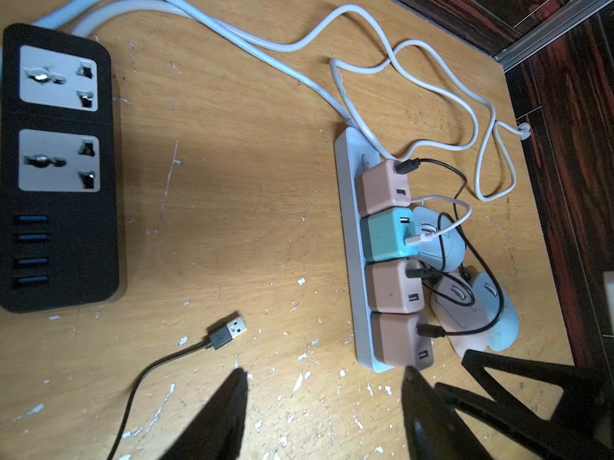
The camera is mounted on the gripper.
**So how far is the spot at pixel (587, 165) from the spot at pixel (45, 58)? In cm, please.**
75.8

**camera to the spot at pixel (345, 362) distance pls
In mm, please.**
247

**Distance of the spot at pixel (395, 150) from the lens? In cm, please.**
33.4

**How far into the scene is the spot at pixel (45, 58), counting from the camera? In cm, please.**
16.0

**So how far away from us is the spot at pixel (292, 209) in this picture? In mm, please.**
250

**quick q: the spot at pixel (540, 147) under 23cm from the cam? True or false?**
False.

